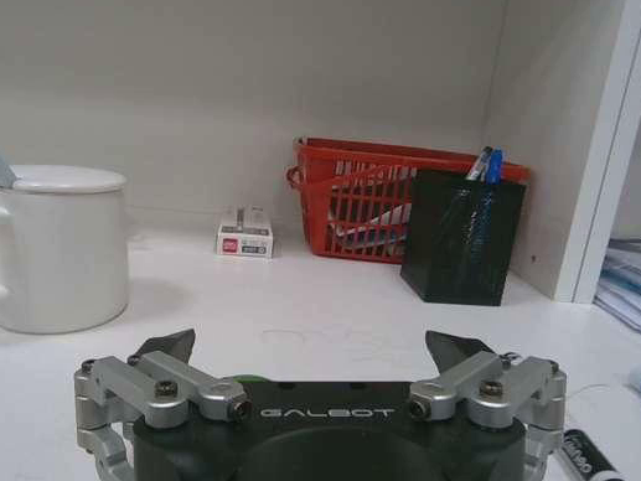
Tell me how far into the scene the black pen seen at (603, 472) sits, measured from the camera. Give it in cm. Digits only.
22
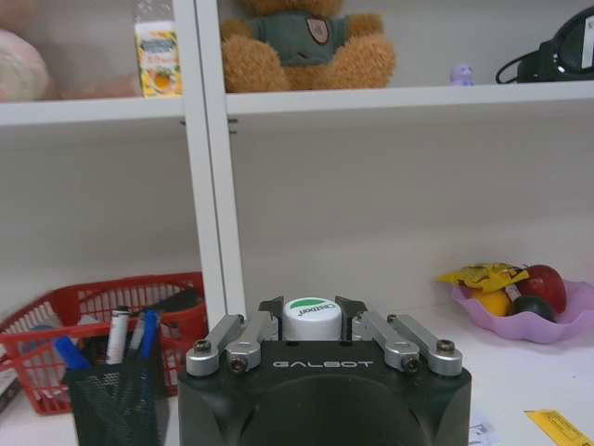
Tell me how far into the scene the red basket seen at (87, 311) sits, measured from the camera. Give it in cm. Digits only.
56
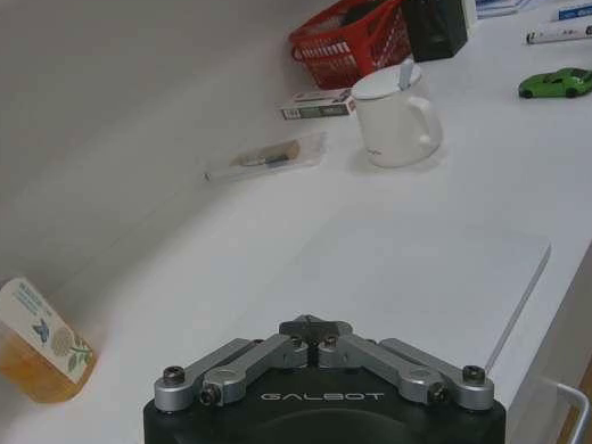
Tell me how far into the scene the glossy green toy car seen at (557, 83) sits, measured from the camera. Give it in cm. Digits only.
56
